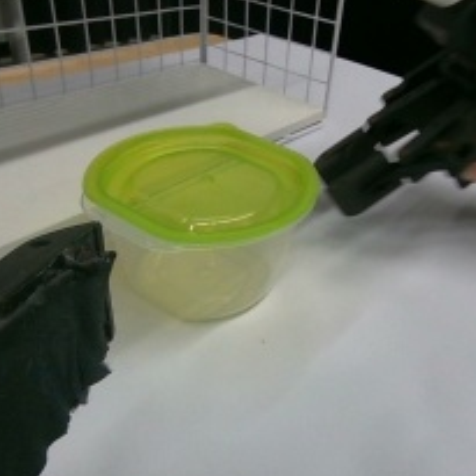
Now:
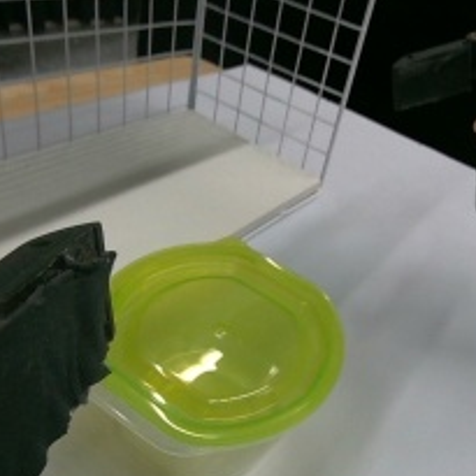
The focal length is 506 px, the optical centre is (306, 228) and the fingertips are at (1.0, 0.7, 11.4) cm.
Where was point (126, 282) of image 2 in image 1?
[125, 148]
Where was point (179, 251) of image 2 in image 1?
[175, 131]
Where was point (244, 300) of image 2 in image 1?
[232, 165]
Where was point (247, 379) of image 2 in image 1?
[229, 210]
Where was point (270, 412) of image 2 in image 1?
[248, 224]
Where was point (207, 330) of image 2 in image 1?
[196, 181]
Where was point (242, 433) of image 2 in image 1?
[219, 233]
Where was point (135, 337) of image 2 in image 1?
[130, 183]
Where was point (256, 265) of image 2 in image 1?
[244, 142]
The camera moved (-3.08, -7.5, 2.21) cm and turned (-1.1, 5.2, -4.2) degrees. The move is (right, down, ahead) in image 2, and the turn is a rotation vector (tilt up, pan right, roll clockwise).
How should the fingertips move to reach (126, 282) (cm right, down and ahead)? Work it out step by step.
Match in image 1: (125, 148)
Lens distortion: small
Corrected for the turn = (125, 148) rotated by (1.1, -5.2, 4.2) degrees = (78, 119)
Disparity in y = 119 - 282 = -163 px
Pixels from centre = 119 - 228 = -109 px
Depth = (focal length * move down - pixels from centre * move ahead) / disparity = (506 * (-7.5) - (-109) * 2.21) / (-163) = (-3795 - (-240.89)) / (-163) = -3554.11 / (-163) = 21.8 cm
Right of the camera = (x - centre x) * depth / focal length = (126 - 306) * 21.8 / 506 = -7.8 cm
Down from the camera = (y - centre y) * depth / focal length = (282 - 228) * 21.8 / 506 = 2.3 cm
From the fingertips = (right, down, depth) - fingertips = (-7.8, 2.3, 21.8) - (1.0, 0.7, 11.4) = (-8.8, 1.6, 10.4) cm
Would closing now pinch that exact spot? no
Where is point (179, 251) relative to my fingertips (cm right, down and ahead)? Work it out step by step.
Match in image 1: (175, 131)
Lens distortion: small
Corrected for the turn = (175, 131) rotated by (1.1, -5.2, 4.2) degrees = (132, 107)
Disparity in y = 107 - 251 = -144 px
Pixels from centre = 107 - 228 = -121 px
Depth = (focal length * move down - pixels from centre * move ahead) / disparity = (506 * (-7.5) - (-121) * 2.21) / (-144) = (-3795 - (-267.41)) / (-144) = -3527.59 / (-144) = 24.5 cm
Right of the camera = (x - centre x) * depth / focal length = (179 - 306) * 24.5 / 506 = -6.1 cm
Down from the camera = (y - centre y) * depth / focal length = (251 - 228) * 24.5 / 506 = 1.1 cm
From the fingertips = (right, down, depth) - fingertips = (-6.1, 1.1, 24.5) - (1.0, 0.7, 11.4) = (-7.1, 0.4, 13.1) cm
Would closing now pinch that exact spot? no
